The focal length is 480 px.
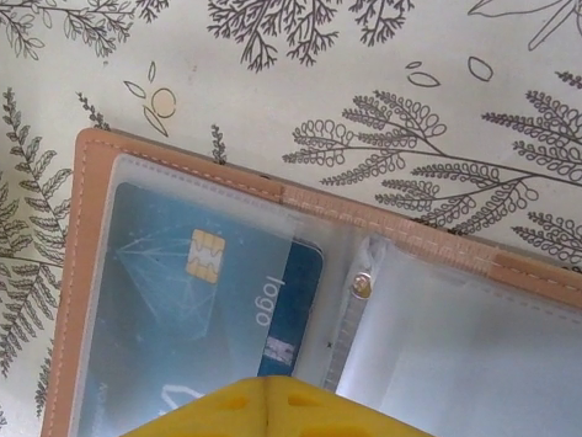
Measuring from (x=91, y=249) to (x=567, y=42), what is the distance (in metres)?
0.12

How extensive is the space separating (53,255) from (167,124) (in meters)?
0.06

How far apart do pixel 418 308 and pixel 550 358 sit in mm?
26

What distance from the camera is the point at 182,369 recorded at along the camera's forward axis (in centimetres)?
11.4

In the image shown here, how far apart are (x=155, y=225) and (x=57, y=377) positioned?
65 millimetres

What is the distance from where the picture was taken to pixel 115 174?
11.5 cm

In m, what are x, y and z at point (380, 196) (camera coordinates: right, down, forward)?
(0.019, -0.005, 0.103)

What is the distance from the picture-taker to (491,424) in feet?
0.33

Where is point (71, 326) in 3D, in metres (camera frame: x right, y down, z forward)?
(-0.063, 0.031, 0.133)

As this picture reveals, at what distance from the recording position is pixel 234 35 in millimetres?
109

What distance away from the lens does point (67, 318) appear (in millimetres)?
134

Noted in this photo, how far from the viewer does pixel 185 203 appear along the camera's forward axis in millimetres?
108

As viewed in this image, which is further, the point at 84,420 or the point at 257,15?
the point at 84,420

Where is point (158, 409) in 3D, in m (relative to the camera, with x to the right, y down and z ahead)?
(-0.034, 0.048, 0.119)

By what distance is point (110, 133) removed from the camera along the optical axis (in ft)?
0.39

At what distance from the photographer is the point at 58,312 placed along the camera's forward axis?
0.14m

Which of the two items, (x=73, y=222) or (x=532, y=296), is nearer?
(x=532, y=296)

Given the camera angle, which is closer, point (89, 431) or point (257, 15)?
point (257, 15)

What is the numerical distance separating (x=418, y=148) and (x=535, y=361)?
47 millimetres

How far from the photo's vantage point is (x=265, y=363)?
0.348 feet

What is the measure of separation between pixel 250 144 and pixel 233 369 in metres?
0.05
